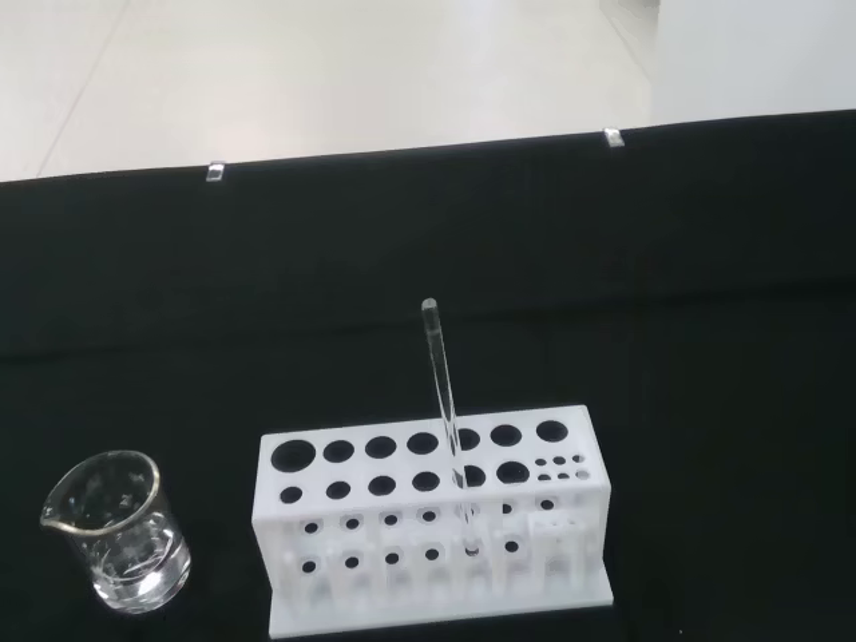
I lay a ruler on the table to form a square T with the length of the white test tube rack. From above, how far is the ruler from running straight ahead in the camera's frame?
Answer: About 4°.
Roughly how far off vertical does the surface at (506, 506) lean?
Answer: About 2°.
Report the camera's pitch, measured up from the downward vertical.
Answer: About 49°.
